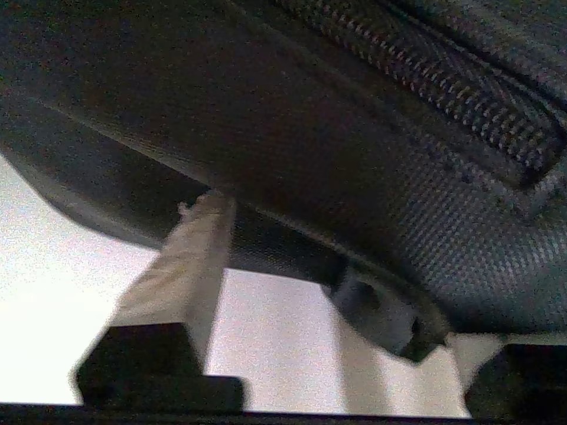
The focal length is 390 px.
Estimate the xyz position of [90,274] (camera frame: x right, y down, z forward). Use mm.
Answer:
(-112, 36, 225)

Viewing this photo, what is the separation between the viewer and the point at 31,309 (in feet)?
0.691

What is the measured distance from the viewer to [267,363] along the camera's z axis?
8.38 inches

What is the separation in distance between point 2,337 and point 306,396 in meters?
0.161

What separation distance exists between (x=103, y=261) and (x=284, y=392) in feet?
0.422

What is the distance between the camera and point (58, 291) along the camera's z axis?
0.218 m

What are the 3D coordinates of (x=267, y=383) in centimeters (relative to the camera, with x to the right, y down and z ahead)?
(-0.9, 9.2, 20.6)

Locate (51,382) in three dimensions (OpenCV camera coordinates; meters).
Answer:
(-0.116, 0.086, 0.194)

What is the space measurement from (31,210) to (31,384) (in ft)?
0.331

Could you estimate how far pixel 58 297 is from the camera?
21.6 cm

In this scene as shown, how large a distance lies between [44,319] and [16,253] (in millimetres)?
45

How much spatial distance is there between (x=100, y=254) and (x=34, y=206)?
51mm

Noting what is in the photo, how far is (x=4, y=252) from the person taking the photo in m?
0.222

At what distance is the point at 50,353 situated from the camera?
201 mm

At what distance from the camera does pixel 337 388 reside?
0.214 m

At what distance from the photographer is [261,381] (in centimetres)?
20.7

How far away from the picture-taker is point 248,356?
0.214 m
